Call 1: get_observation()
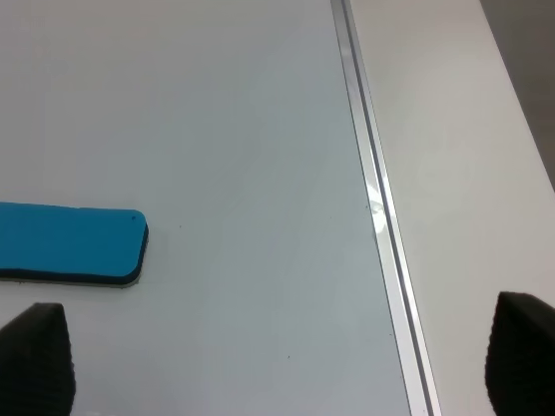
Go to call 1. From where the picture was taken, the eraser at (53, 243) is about 14.8 inches away.
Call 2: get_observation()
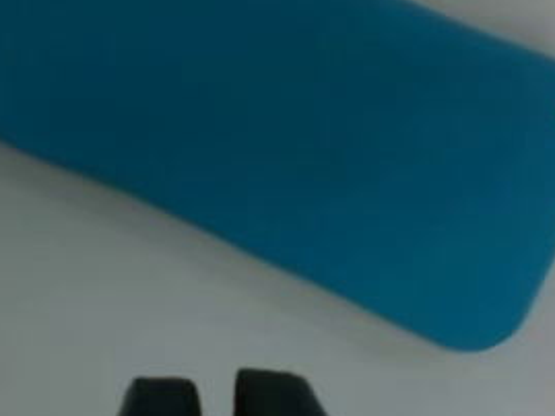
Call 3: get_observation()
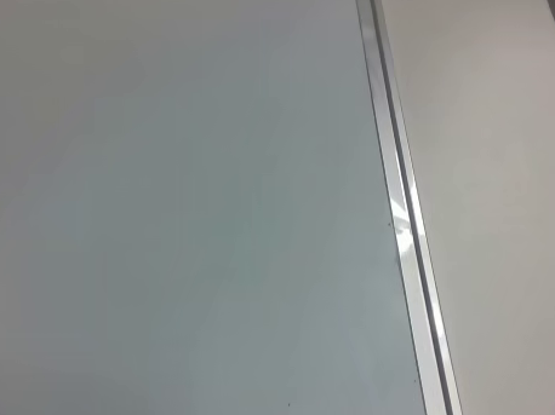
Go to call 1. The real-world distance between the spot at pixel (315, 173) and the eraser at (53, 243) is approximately 7.2 inches.
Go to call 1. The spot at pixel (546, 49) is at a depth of 31.2 inches.
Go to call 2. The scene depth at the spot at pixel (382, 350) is 8.3 inches.
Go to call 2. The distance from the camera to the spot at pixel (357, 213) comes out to 8.2 inches.
